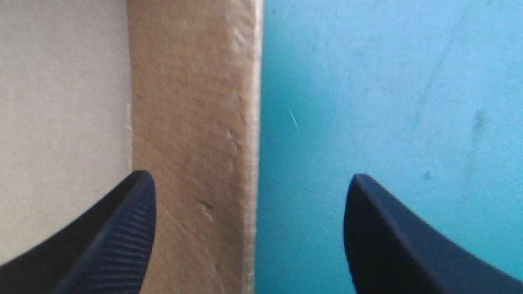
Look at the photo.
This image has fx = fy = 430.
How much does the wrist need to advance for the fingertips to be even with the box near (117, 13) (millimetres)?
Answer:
roughly 116 mm
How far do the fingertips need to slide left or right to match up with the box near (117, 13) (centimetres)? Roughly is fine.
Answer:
left: 7 cm
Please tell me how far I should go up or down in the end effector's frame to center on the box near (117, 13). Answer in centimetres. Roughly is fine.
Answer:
up: 3 cm
